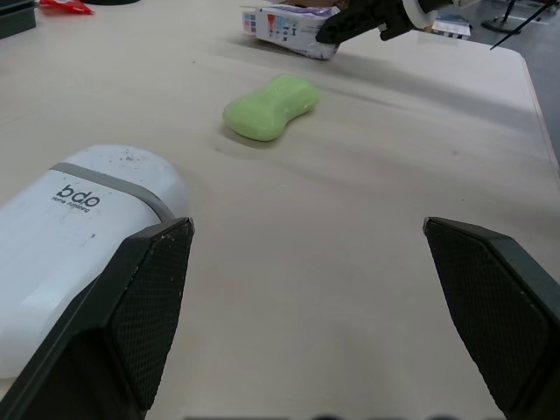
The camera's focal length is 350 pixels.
At what distance from the camera does the pack at (289,20) appear? [cm] Round it. 38
i wonder if the soap bar at (269,106) is wider than 9 centimeters Nope.
what is distance of the soap case at (70,236) to the camera
[cm] Round it. 13
